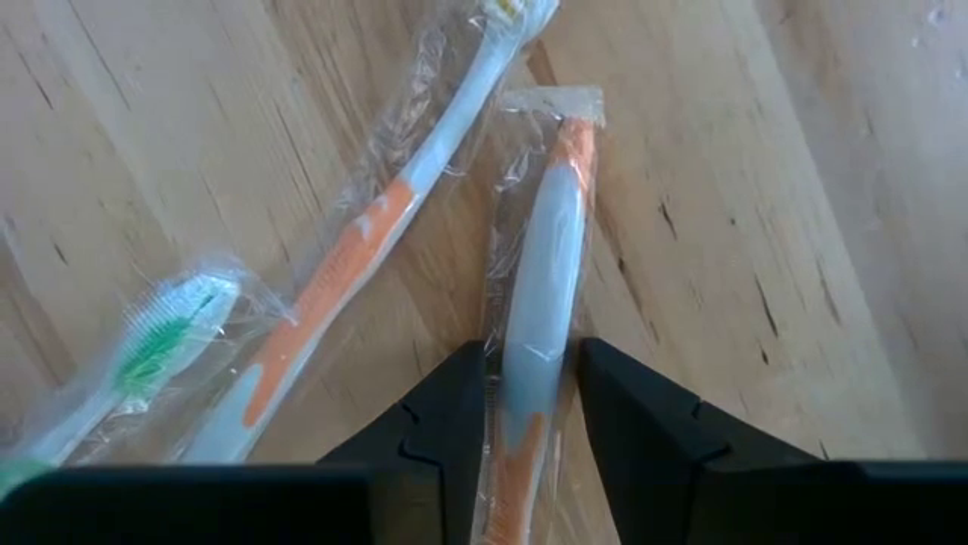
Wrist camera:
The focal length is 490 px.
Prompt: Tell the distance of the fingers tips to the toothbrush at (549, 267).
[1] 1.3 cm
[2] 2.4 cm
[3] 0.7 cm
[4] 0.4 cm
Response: 2

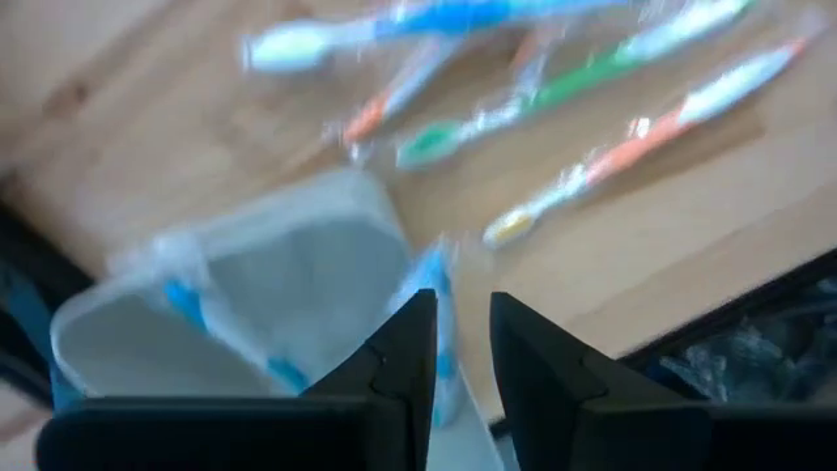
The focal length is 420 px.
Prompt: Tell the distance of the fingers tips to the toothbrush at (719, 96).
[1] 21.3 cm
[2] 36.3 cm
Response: 1

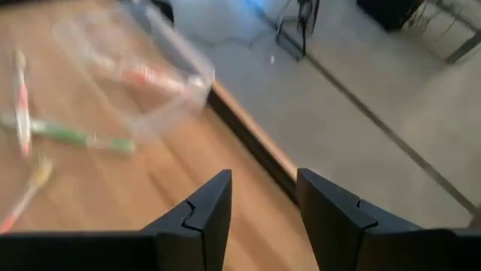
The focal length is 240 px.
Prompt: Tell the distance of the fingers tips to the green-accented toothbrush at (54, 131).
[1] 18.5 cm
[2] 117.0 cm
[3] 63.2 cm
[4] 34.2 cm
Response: 4

